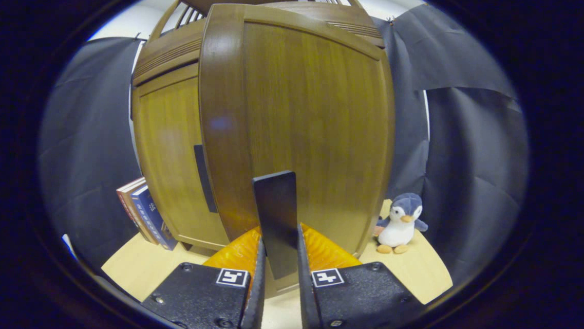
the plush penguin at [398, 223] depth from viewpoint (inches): 4
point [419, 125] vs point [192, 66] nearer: point [192, 66]
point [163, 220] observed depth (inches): 4
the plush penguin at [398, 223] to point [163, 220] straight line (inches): 8
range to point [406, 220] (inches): 4
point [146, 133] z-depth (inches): 3
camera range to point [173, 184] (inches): 3
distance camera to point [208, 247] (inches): 4
